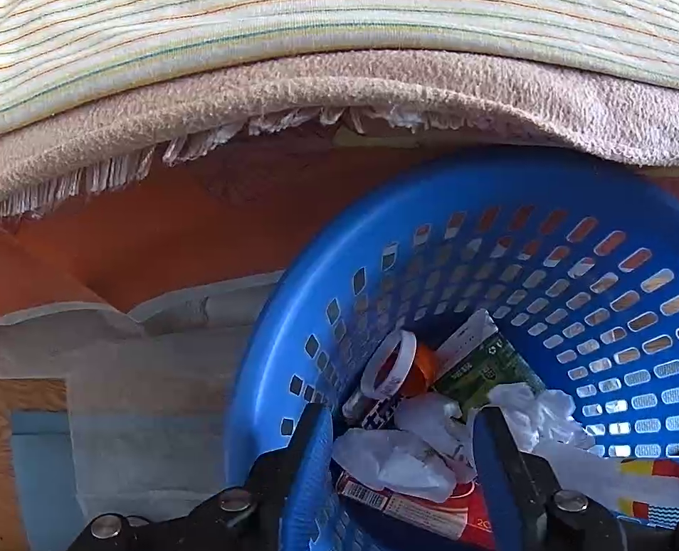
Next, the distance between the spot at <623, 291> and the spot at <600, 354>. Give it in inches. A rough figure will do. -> Just about 3 in.
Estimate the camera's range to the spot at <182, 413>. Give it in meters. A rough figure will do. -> That's 0.37 m.
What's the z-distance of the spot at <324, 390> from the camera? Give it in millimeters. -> About 243 mm.
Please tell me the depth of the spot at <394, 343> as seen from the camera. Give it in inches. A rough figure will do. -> 13 in.
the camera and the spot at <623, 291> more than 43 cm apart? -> nope
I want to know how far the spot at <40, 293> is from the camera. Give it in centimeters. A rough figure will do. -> Roughly 23 cm from the viewpoint.
